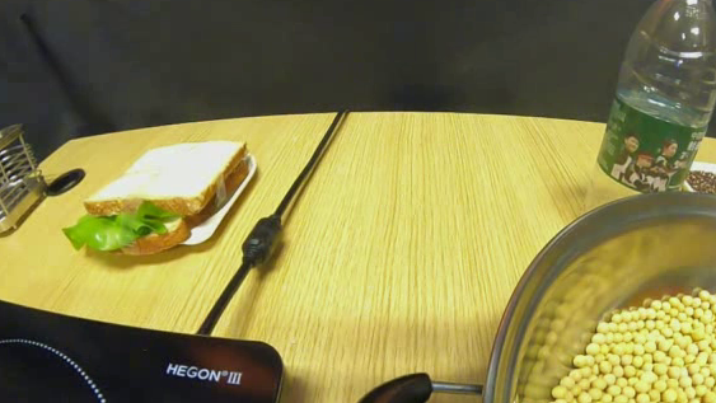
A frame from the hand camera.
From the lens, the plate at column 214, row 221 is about 29.8 centimeters away.
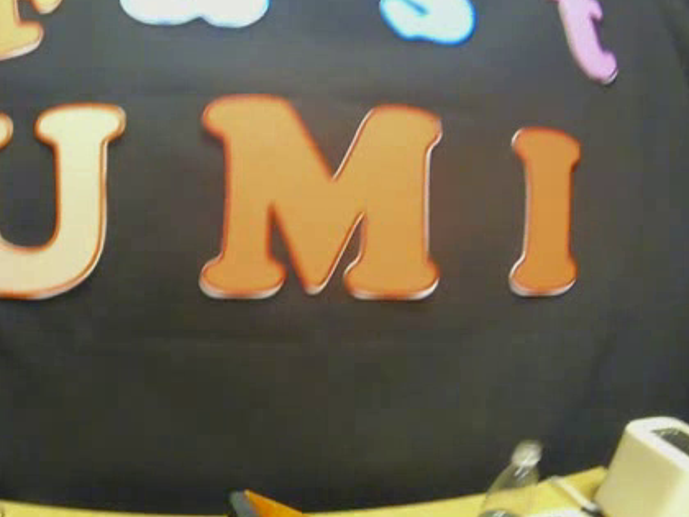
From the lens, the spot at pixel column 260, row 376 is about 70.2 centimeters away.
